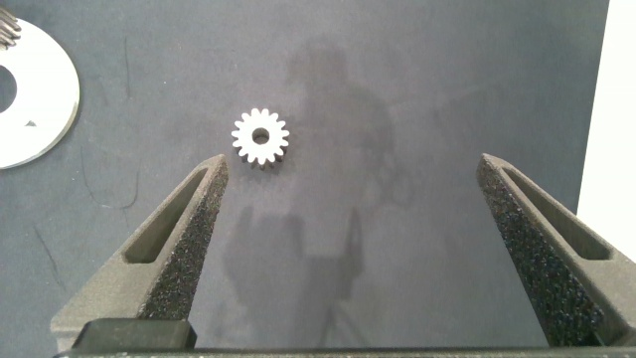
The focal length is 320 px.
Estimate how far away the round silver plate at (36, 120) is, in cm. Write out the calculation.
Physical size ≈ 11.5 cm
Edges: (39, 29), (39, 155)
Apparent size = 155 − 29 = 126 px
Distance from the camera = focal length × physical size / apparent size = 320 × 11.5 / 126 = 29.2 cm
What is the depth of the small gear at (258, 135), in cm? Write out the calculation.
Physical size ≈ 4.9 cm
Edges: (236, 125), (286, 148)
Apparent size = √((286 − 236)² + (148 − 125)²) = 55 px
Distance from the camera = focal length × physical size / apparent size = 320 × 4.9 / 55 = 28.5 cm
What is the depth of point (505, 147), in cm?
36.4
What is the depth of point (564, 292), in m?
0.08
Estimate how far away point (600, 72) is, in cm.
39.6
